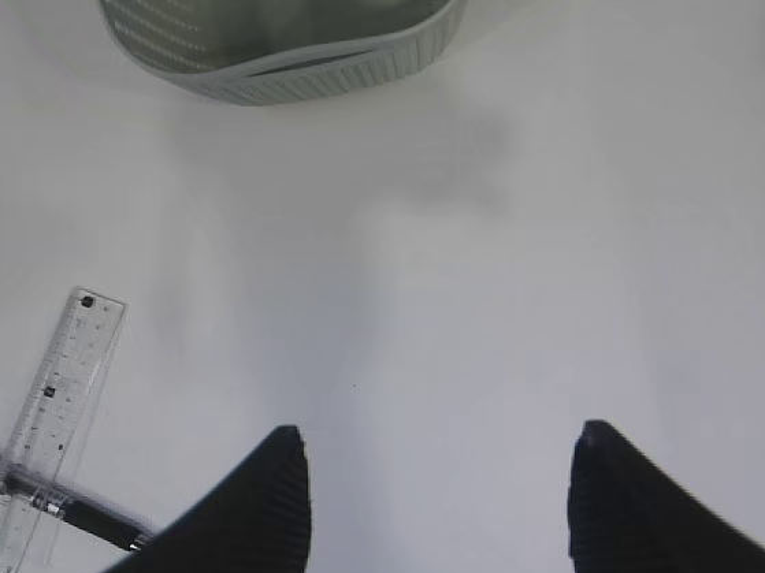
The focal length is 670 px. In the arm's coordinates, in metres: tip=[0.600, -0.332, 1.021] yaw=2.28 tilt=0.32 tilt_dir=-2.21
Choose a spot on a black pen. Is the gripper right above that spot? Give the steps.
Black pen: at (82, 517)
Going straight down, the gripper lands at: (456, 303)
Offset right in the picture ~ -0.191 m
Offset up in the picture ~ -0.110 m
Picture right, in the arm's axes = (cos(yaw), sin(yaw)) = (cos(2.28), sin(2.28)) = (-0.651, 0.759)
Picture up, in the arm's axes = (-sin(yaw), cos(yaw)) = (-0.759, -0.651)
Move = offset right * picture right + offset up * picture up = -0.191 * (-0.651, 0.759) + (-0.110) * (-0.759, -0.651) = (0.208, -0.073) m
New position = tip + move = (0.600, -0.332) + (0.208, -0.073) = (0.808, -0.405) m
Length of the move = sqrt(0.208**2 + (-0.073)**2) = 0.220 m
Lined up (within 0.02 m)? 0.220 >= 0.02, so no
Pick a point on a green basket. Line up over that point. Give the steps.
Green basket: at (289, 56)
Going straight down, the gripper lands at: (456, 303)
Offset right in the picture ~ -0.059 m
Offset up in the picture ~ 0.100 m
Picture right, in the arm's axes = (cos(yaw), sin(yaw)) = (cos(2.28), sin(2.28)) = (-0.651, 0.759)
Picture up, in the arm's axes = (-sin(yaw), cos(yaw)) = (-0.759, -0.651)
Move = offset right * picture right + offset up * picture up = -0.059 * (-0.651, 0.759) + 0.100 * (-0.759, -0.651) = (-0.037, -0.110) m
New position = tip + move = (0.600, -0.332) + (-0.037, -0.110) = (0.563, -0.442) m
Length of the move = sqrt((-0.037)**2 + (-0.110)**2) = 0.116 m
Lined up before moving (within 0.02 m)? 0.116 >= 0.02, so no
